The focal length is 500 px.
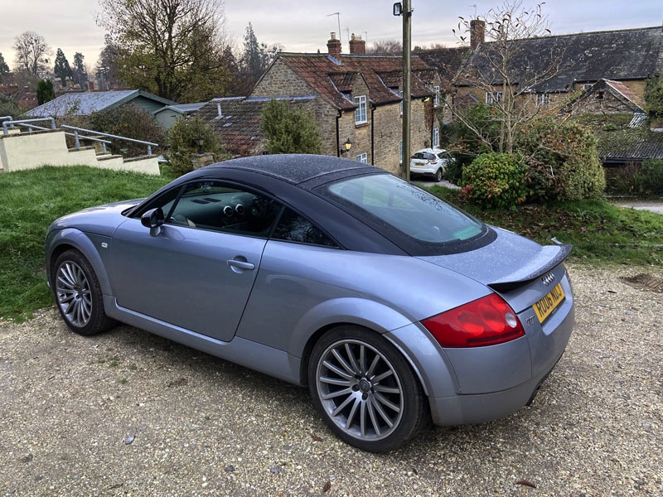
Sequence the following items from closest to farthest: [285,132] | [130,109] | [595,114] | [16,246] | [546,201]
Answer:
[16,246] → [546,201] → [285,132] → [130,109] → [595,114]

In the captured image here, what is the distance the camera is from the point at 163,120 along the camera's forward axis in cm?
3048

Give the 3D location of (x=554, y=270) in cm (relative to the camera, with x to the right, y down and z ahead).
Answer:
(135, 13, 303)

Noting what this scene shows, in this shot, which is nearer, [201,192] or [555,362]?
[555,362]

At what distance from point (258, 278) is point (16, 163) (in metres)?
9.98

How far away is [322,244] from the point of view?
2.88 metres

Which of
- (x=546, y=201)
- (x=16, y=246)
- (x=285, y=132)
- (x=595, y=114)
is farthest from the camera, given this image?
(x=595, y=114)

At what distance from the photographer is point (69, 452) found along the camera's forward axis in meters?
2.84

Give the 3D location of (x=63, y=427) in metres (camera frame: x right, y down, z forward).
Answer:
(-1.65, 1.10, 3.06)

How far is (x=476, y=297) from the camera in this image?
248 cm

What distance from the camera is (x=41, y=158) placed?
1096 cm

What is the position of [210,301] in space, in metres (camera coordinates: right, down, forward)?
(-0.80, 0.35, 3.27)

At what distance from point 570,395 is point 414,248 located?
5.42 feet

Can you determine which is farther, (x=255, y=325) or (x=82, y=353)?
(x=82, y=353)

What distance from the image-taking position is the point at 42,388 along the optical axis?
11.5ft

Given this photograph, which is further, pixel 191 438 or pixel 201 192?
pixel 201 192

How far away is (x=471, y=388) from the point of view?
246 centimetres

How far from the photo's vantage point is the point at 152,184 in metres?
9.66

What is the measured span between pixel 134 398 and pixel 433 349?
6.96 ft

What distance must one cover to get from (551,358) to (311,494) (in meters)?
1.47

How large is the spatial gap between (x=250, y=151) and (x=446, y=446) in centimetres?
1887

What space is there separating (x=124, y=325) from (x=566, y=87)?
40197 millimetres

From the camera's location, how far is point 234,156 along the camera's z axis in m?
20.2
